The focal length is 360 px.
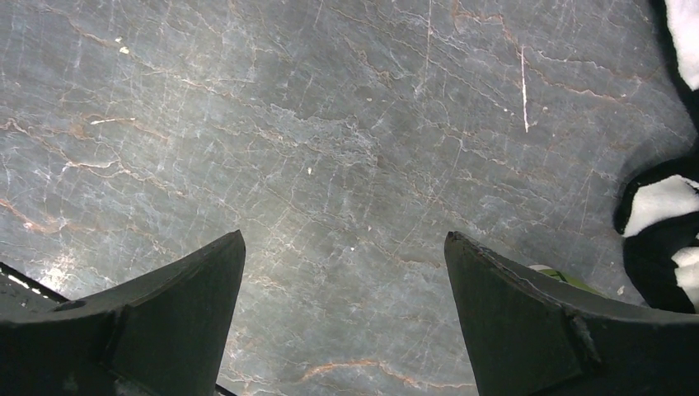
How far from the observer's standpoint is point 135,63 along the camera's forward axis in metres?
0.26

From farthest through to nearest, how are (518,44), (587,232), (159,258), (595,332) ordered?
(587,232), (159,258), (518,44), (595,332)

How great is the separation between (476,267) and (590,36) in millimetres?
276

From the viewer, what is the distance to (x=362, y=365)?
356 mm

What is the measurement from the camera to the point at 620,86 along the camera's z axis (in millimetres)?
297

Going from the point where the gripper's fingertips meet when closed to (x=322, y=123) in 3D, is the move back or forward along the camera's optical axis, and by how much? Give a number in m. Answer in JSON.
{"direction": "forward", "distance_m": 0.137}

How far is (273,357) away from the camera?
0.34 metres

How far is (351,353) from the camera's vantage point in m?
0.35

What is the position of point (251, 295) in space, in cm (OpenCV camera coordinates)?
(-8.7, 8.8, 32.4)

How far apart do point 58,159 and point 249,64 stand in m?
0.17

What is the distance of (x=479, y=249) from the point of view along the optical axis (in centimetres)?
11.8

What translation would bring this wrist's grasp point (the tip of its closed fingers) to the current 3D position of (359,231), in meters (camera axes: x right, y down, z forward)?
(0.012, 0.012, 0.166)

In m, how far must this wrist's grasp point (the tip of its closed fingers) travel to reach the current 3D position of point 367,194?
0.16

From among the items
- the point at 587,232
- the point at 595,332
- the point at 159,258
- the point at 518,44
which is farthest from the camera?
the point at 587,232

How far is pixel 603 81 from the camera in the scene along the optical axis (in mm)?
295

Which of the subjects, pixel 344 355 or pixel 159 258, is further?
pixel 344 355

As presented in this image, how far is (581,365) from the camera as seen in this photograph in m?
0.06

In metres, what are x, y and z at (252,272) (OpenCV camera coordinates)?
(-0.085, 0.066, 0.318)

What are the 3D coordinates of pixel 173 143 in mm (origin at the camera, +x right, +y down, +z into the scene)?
(-138, -44, 282)

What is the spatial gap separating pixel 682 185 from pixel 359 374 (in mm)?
333

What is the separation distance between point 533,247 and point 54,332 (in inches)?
14.05

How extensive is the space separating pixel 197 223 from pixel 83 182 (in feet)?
0.31

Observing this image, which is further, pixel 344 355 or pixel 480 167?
pixel 344 355

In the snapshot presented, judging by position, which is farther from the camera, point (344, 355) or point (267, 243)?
point (344, 355)

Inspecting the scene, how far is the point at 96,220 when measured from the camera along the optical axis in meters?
0.29

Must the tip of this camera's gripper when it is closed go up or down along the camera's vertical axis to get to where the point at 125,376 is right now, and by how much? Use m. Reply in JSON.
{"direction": "down", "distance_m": 0.018}
